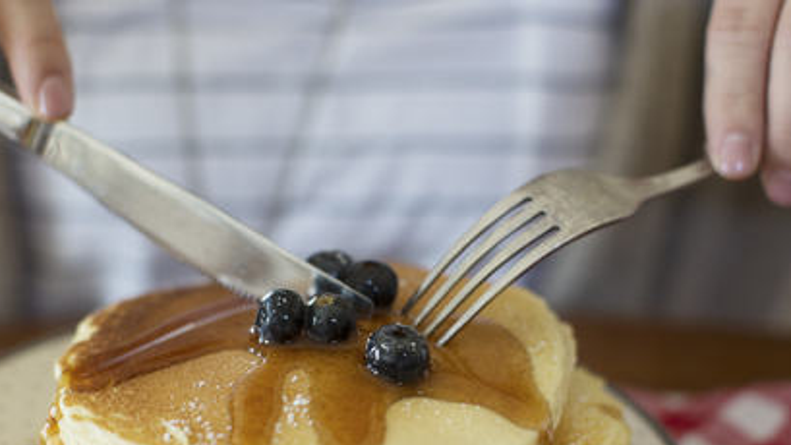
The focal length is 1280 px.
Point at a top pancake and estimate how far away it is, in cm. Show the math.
Position in the image: (302, 415)
Edge pixels: (51, 415), (557, 415)
Span in pixels = 557 - 51 = 506 px
True span ≈ 12.1 cm
Distance from the camera = focal length · true span / span in pixels = 1280 · 12.1 / 506 = 30.6 cm
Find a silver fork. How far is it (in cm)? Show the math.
Position in the image: (534, 235)
Edge pixels: (403, 312), (708, 161)
Span in pixels = √((708 - 403)² + (312 - 161)²) = 340 px
True span ≈ 9.1 cm
Distance from the camera = focal length · true span / span in pixels = 1280 · 9.1 / 340 = 34.3 cm
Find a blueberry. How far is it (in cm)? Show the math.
Position in the image: (397, 353)
Edge pixels: (366, 343), (430, 362)
Span in pixels = √((430 - 366)² + (362 - 343)²) = 67 px
True span ≈ 1.6 cm
Distance from the camera = focal length · true span / span in pixels = 1280 · 1.6 / 67 = 30.6 cm
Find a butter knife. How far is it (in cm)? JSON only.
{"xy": [147, 198], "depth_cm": 34.7}
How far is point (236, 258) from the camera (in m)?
0.348
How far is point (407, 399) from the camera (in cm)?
31.0
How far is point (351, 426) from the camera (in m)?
0.301
